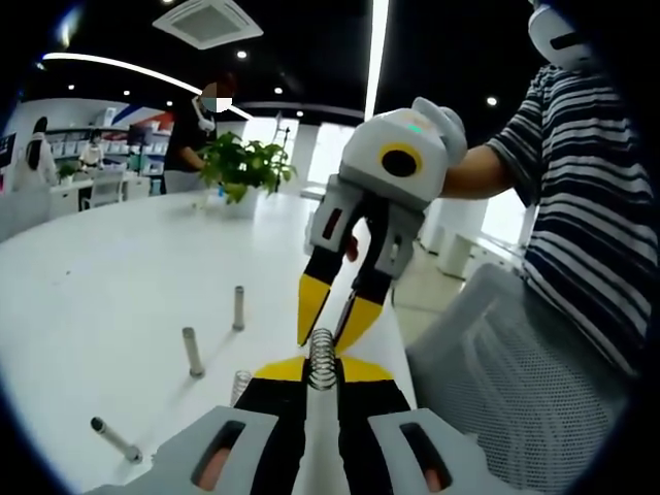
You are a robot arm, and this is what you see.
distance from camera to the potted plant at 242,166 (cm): 70
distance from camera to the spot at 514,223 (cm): 291
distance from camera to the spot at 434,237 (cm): 444
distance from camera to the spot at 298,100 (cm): 389
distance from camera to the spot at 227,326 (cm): 24
